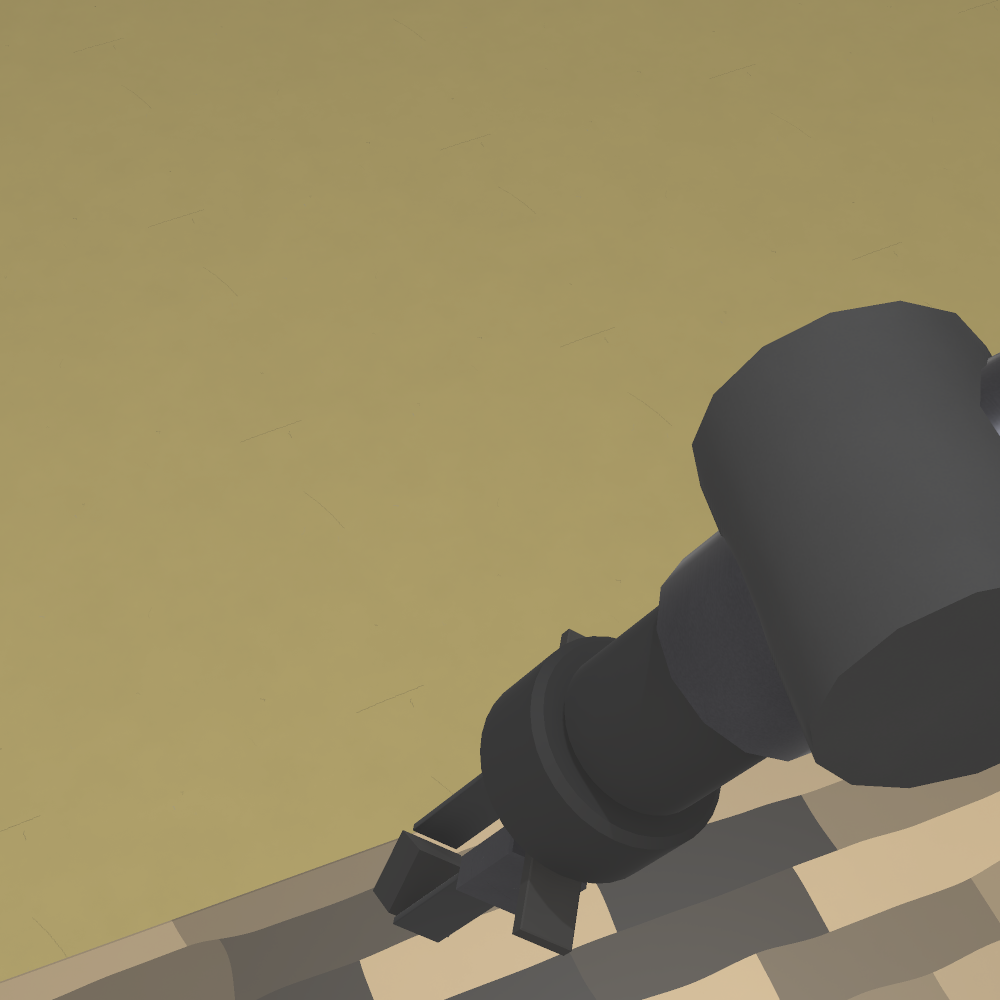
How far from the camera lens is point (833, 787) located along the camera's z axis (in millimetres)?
943

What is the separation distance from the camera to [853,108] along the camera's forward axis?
243.6 centimetres

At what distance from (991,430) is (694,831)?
18.6 cm

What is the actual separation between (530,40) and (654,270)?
0.494 metres

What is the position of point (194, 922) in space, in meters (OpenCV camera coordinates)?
(-0.151, 0.209, 0.895)

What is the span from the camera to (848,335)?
49.2 centimetres

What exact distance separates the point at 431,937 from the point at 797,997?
258 millimetres

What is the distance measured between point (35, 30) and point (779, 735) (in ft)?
7.492

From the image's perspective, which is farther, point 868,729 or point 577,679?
point 577,679

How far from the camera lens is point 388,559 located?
6.373 feet

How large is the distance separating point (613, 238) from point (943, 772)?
1814 millimetres

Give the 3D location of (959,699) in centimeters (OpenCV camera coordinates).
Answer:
(12.0, 5.2, 47.3)

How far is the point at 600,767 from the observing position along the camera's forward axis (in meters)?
0.571

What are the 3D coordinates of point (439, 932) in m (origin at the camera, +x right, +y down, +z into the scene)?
(-0.023, 0.163, 0.682)

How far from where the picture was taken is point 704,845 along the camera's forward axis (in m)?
0.921

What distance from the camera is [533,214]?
90.56 inches

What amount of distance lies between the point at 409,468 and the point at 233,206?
505 millimetres

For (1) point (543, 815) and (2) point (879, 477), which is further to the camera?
(1) point (543, 815)

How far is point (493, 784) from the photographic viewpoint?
1.960ft

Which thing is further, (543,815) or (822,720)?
(543,815)

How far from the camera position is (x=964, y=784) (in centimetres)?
94.3
